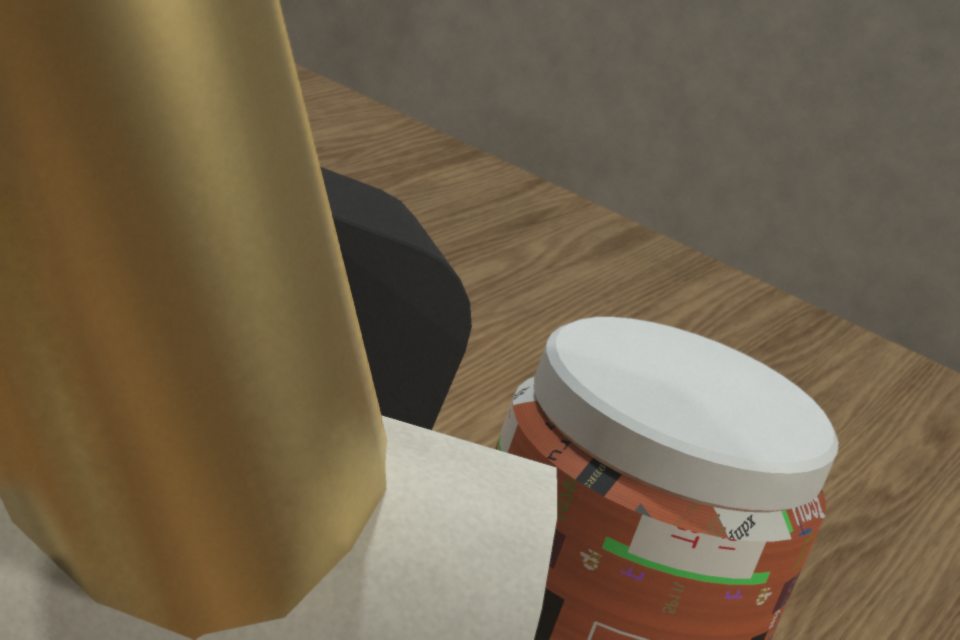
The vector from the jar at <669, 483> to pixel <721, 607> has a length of 0.038m.
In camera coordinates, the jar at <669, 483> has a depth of 0.473m.
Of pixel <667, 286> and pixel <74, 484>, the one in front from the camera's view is pixel <74, 484>.
